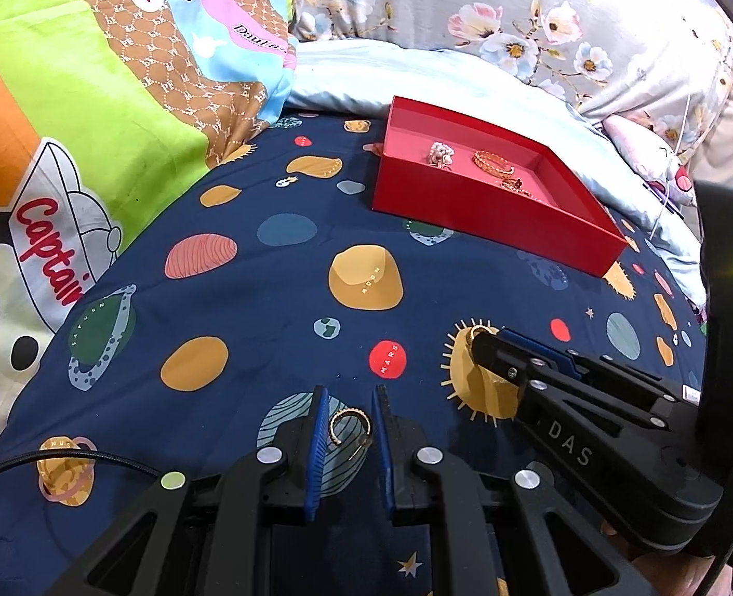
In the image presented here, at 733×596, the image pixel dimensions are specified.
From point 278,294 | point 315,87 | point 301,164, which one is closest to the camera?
point 278,294

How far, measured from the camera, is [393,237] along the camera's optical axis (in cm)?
22.4

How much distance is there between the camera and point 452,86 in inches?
23.24

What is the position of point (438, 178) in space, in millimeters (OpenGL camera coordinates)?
(52, 86, -215)

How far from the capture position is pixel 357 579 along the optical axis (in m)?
0.089

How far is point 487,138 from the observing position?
15.34 inches

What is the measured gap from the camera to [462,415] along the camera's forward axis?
0.147m

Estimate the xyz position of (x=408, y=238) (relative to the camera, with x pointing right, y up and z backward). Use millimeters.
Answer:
(31, 43, -228)

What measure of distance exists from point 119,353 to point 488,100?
2.465ft

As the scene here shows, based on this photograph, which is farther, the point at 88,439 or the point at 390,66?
the point at 390,66

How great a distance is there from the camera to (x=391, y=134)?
1.225 ft

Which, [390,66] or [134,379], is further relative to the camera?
[390,66]

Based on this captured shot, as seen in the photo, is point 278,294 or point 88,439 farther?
point 278,294

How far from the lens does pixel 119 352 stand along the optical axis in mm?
127

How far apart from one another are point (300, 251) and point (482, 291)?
0.124m

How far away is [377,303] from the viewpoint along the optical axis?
18.3cm

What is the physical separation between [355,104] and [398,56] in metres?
0.621

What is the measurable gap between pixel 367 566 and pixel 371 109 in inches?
18.40

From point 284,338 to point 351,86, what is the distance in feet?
1.353

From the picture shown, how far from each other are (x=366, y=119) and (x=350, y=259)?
12.03 inches

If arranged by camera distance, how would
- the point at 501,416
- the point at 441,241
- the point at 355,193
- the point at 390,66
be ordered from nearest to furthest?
1. the point at 501,416
2. the point at 441,241
3. the point at 355,193
4. the point at 390,66

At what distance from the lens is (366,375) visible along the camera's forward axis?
15.2 centimetres

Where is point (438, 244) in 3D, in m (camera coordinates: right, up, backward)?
(0.053, 0.040, -0.231)
